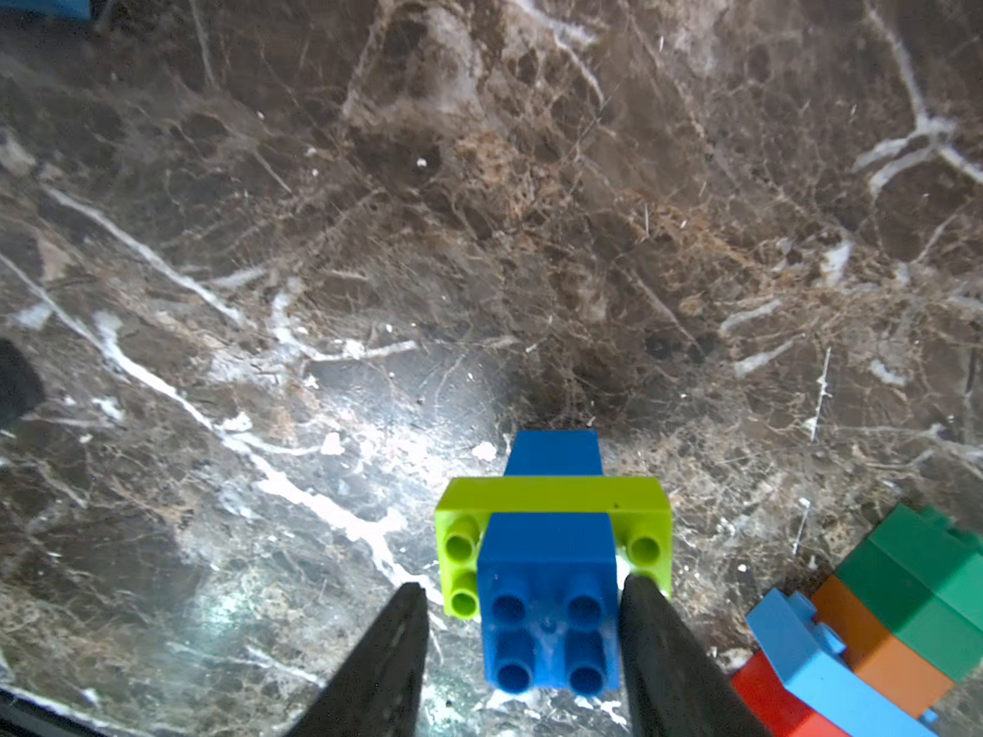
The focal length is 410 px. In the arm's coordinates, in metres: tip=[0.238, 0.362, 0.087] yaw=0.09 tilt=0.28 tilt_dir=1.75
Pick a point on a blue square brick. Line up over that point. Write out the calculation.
Blue square brick: pixel (546, 556)
Spot straight below the gripper: (528, 602)
Gap right in the picture ≈ 0.004 m
Gap up in the picture ≈ 0.011 m
Picture right, in the arm's axes = (cos(yaw), sin(yaw)) = (cos(0.09), sin(0.09)) = (0.996, 0.090)
Picture up, in the arm's axes = (-sin(yaw), cos(yaw)) = (-0.090, 0.996)
Move = gap right * picture right + gap up * picture up = 0.004 * (0.996, 0.090) + 0.011 * (-0.090, 0.996) = (0.003, 0.011) m
New position = tip + move = (0.238, 0.362) + (0.003, 0.011) = (0.241, 0.373) m
Distance to move = sqrt(0.003^2 + 0.011^2) = 0.011 m
Lined up to begin with (within 0.02 m)? 0.011 < 0.02, so yes
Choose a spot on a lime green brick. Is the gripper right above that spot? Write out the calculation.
Lime green brick: pixel (628, 497)
Spot straight below the gripper: (528, 602)
Gap right in the picture ≈ 0.026 m
Gap up in the picture ≈ 0.014 m
Picture right, in the arm's axes = (cos(yaw), sin(yaw)) = (cos(0.09), sin(0.09)) = (0.996, 0.090)
Picture up, in the arm's axes = (-sin(yaw), cos(yaw)) = (-0.090, 0.996)
Move = gap right * picture right + gap up * picture up = 0.026 * (0.996, 0.090) + 0.014 * (-0.090, 0.996) = (0.025, 0.016) m
New position = tip + move = (0.238, 0.362) + (0.025, 0.016) = (0.263, 0.378) m
Distance to move = sqrt(0.025^2 + 0.016^2) = 0.030 m
Lined up (within 0.02 m)? 0.030 >= 0.02, so no
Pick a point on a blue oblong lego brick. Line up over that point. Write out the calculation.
Blue oblong lego brick: pixel (816, 677)
Spot straight below the gripper: (528, 602)
Gap right in the picture ≈ 0.104 m
Gap up in the picture ≈ -0.064 m
Picture right, in the arm's axes = (cos(yaw), sin(yaw)) = (cos(0.09), sin(0.09)) = (0.996, 0.090)
Picture up, in the arm's axes = (-sin(yaw), cos(yaw)) = (-0.090, 0.996)
Move = gap right * picture right + gap up * picture up = 0.104 * (0.996, 0.090) + (-0.064) * (-0.090, 0.996) = (0.109, -0.054) m
New position = tip + move = (0.238, 0.362) + (0.109, -0.054) = (0.347, 0.308) m
Distance to move = sqrt(0.109^2 + (-0.054)^2) = 0.122 m
Lined up to begin with (within 0.02 m)? 0.122 >= 0.02, so no
